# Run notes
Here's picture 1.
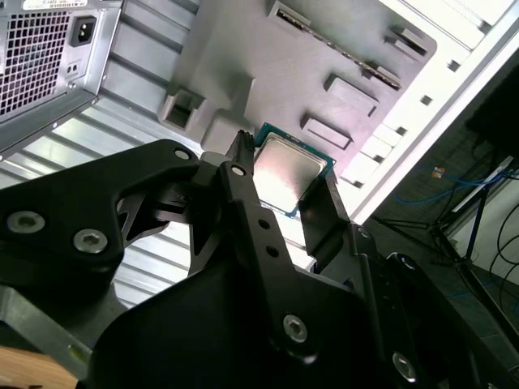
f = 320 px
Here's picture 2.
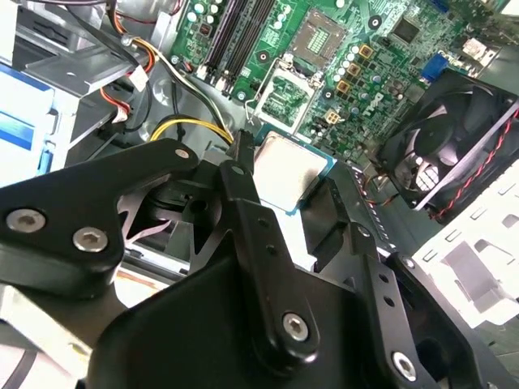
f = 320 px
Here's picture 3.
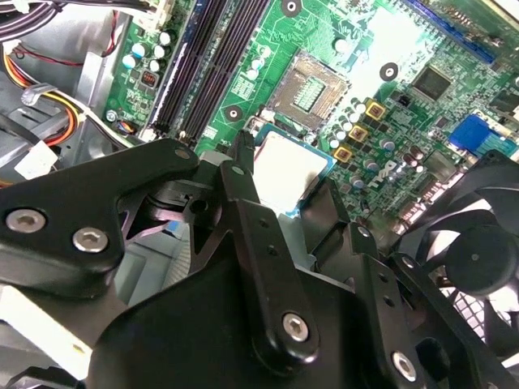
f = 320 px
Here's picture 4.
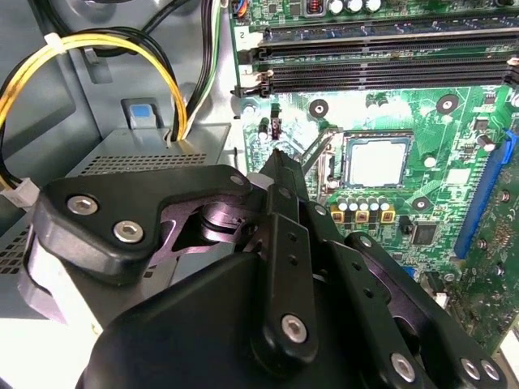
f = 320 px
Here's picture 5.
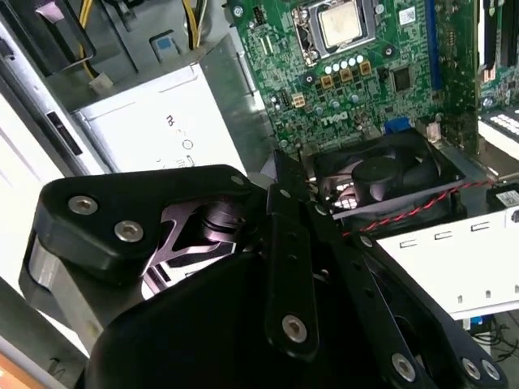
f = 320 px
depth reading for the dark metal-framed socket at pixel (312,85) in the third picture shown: 0.208 metres.
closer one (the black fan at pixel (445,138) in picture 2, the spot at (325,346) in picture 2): The spot at (325,346) in picture 2.
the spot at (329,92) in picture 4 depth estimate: 0.192 metres.
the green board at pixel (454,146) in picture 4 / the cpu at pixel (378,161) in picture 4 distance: 0.048 metres.
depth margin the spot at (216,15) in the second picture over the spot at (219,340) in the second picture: 0.221 metres.
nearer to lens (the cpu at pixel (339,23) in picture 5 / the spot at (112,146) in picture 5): The spot at (112,146) in picture 5.
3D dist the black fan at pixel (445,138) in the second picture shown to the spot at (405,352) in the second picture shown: 0.201 metres.
